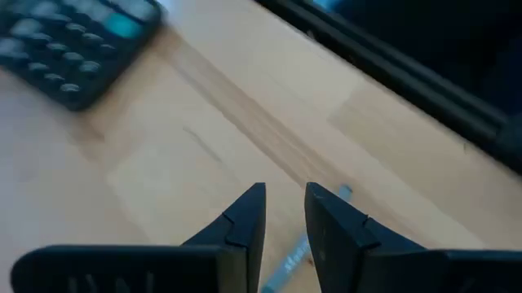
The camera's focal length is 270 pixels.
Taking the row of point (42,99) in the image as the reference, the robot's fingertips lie below it.
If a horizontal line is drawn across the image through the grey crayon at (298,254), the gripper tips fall above it.
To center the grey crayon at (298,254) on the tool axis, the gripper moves 1 centimeter to the right and 6 centimeters down.
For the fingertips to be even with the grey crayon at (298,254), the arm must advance 4 centimeters.
